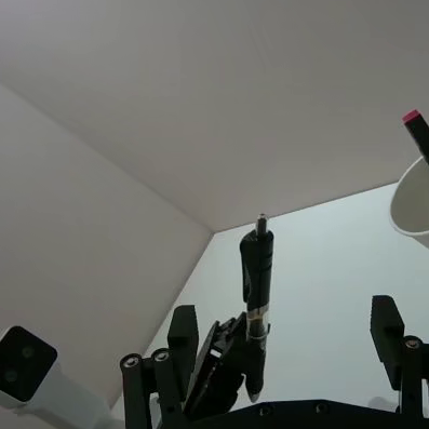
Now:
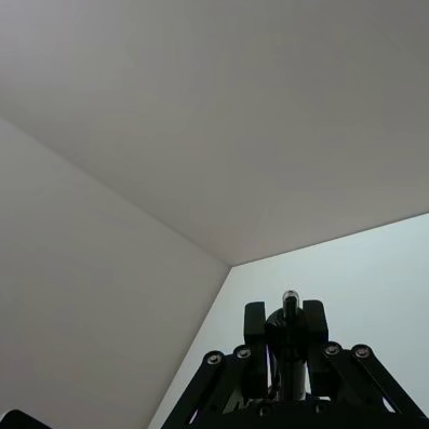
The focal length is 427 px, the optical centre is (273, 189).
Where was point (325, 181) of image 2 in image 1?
[302, 150]
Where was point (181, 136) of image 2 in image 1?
[168, 104]
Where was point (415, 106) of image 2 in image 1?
[381, 82]
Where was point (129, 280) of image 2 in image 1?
[115, 241]
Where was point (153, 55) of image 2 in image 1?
[144, 25]
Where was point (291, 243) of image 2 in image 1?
[270, 211]
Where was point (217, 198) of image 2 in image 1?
[202, 165]
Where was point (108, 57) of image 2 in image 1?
[101, 25]
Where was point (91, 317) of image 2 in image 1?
[78, 274]
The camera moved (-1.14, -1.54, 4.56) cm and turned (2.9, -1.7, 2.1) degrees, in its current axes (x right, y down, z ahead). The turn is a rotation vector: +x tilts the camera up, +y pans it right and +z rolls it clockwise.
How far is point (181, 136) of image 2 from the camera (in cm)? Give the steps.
Match in image 1: (168, 104)
Lens distortion: small
With the camera's turn undone = (168, 104) rotated by (-2.9, 1.7, -2.1) degrees = (180, 130)
Disparity in y = 130 − 136 = -6 px, too small to triangulate
Depth by eye ≈ 60.3 cm
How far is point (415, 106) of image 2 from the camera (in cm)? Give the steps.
Match in image 1: (381, 82)
Lens distortion: small
With the camera's turn undone = (381, 82) rotated by (-2.9, 1.7, -2.1) degrees = (390, 100)
Disparity in x = 390 − 415 = -25 px
Pixels from centre = 390 − 273 = 117 px
Depth = (focal length × move right − pixels from centre × move ahead) / disparity = (427 × (-1.14) − 117 × 4.56) / (-25) = (-486.78 − 533.52) / (-25) = -1020.3 / (-25) = 40.8 cm
